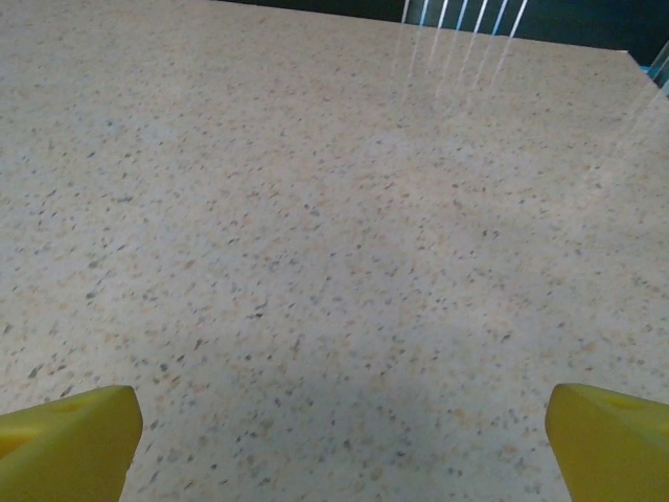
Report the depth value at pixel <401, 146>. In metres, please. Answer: 0.270 m
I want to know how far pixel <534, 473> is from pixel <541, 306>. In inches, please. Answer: 3.1 in
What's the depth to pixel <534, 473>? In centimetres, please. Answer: 14.8 cm
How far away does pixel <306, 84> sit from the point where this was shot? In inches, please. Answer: 12.2 in
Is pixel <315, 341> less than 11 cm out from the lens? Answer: no
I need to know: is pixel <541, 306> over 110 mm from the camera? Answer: yes
